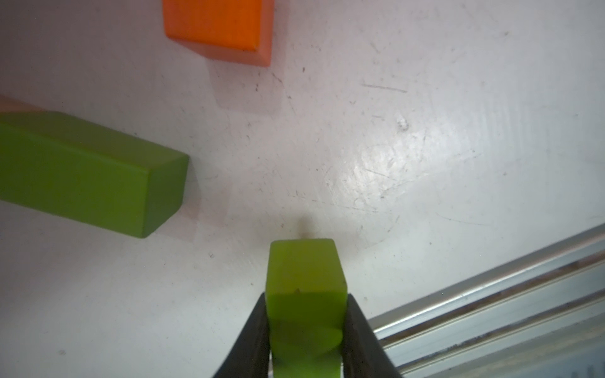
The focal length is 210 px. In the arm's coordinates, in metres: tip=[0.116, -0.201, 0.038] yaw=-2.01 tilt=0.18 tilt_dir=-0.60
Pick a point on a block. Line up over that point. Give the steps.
Block: pixel (306, 271)
Spot straight below the gripper: (303, 305)
Error right in the image: about 0.001 m
Error up in the image: about 0.023 m
Image right, in the arm's axes = (cos(yaw), sin(yaw)) = (cos(-2.01), sin(-2.01)) = (-0.425, -0.905)
Image up, in the arm's axes = (-sin(yaw), cos(yaw)) = (0.905, -0.425)
Move = error right * image right + error up * image up = 0.001 * (-0.425, -0.905) + 0.023 * (0.905, -0.425) = (0.020, -0.011) m
Goal = tip + move = (0.116, -0.201) + (0.020, -0.011) = (0.136, -0.212) m
Distance to move = sqrt(0.020^2 + (-0.011)^2) = 0.023 m
Already lined up (within 0.02 m)? 0.023 >= 0.02, so no
